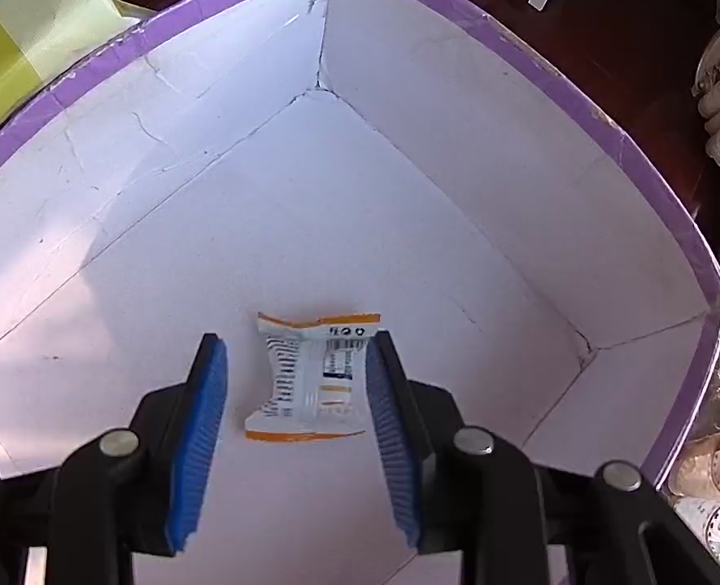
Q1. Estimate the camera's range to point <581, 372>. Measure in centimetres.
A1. About 27.0 centimetres.

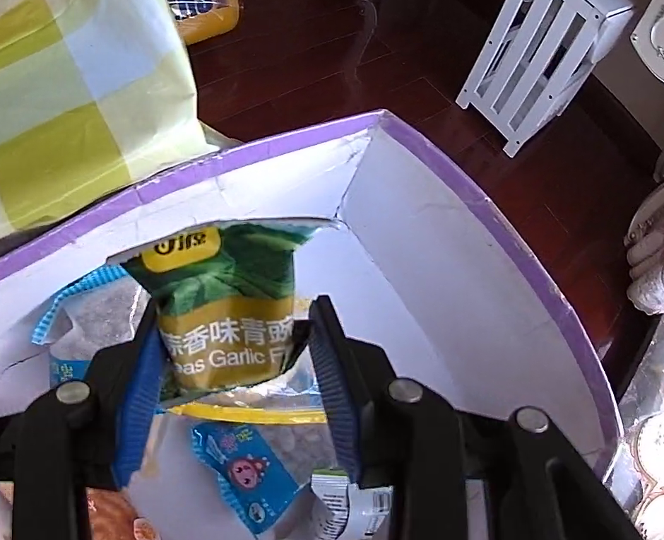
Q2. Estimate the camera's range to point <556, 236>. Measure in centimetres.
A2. About 101.5 centimetres.

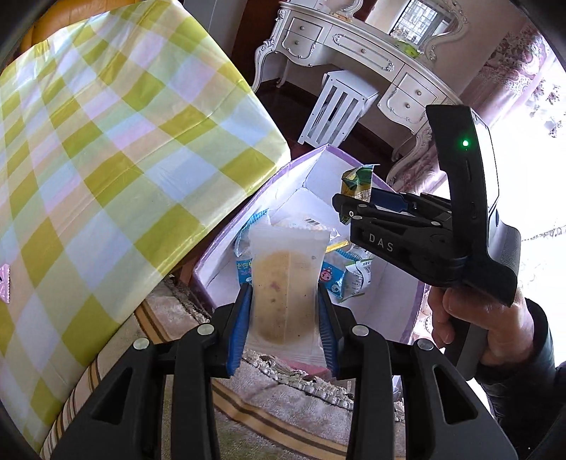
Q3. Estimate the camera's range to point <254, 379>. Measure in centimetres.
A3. About 11.6 centimetres.

